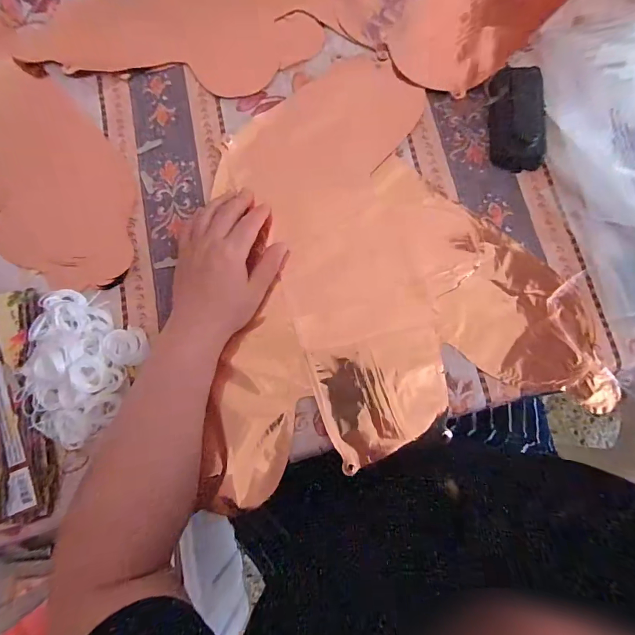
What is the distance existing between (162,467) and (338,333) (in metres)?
0.191

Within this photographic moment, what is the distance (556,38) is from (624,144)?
5.16 inches

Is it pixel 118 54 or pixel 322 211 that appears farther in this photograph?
pixel 118 54

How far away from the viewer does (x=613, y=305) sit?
0.340 metres

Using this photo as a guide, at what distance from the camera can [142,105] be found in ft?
1.373

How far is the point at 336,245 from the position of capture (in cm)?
38.0

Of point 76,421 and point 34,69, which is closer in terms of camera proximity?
point 76,421

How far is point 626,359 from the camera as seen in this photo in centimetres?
33.0

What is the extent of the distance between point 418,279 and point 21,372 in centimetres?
36.5

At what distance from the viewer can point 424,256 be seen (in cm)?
36.5

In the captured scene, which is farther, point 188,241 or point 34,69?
point 34,69

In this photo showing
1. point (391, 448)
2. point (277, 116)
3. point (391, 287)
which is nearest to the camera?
point (391, 448)

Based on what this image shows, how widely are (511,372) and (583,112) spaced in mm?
283

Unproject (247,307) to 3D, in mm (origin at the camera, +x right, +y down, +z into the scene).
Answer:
(-64, -9, 348)

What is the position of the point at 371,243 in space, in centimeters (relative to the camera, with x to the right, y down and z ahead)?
(5.4, -7.4, 37.8)

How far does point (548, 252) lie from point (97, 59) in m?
0.520

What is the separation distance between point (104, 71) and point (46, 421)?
1.221 ft

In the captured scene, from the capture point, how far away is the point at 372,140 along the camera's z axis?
1.293 feet

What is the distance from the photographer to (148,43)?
0.428 m

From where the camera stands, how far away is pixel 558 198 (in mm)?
363

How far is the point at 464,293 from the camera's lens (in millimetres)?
351

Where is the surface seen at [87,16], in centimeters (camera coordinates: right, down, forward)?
(-26.0, -34.2, 44.2)

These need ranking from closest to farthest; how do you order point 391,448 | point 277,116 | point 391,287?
1. point 391,448
2. point 391,287
3. point 277,116
